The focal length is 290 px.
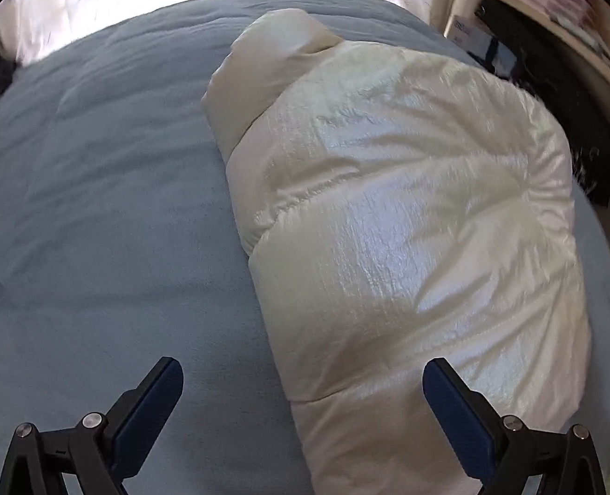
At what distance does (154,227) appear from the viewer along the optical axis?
0.215 m

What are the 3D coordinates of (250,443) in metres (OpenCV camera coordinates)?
(-0.036, 0.128, 0.155)

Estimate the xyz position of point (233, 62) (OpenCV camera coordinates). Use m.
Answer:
(-0.055, -0.152, 0.192)

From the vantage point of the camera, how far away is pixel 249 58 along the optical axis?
0.605 ft

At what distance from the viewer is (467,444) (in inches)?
2.34

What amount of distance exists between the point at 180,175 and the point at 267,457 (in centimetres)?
23.9

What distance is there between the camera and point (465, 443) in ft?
0.198

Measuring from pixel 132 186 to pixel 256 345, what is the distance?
0.186 metres

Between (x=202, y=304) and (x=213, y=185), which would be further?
(x=213, y=185)

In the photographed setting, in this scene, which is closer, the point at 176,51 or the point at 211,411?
the point at 211,411

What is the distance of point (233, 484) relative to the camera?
0.468 feet

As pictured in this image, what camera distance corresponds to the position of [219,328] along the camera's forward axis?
0.608 ft

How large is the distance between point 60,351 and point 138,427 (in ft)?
0.609

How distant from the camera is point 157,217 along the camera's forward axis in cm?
21.9

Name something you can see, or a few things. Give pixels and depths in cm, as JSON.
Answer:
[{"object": "blue-grey bed", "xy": [91, 220], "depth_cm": 21.3}]

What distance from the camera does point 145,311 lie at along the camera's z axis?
183 mm

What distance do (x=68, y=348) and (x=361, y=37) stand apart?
1.804 ft
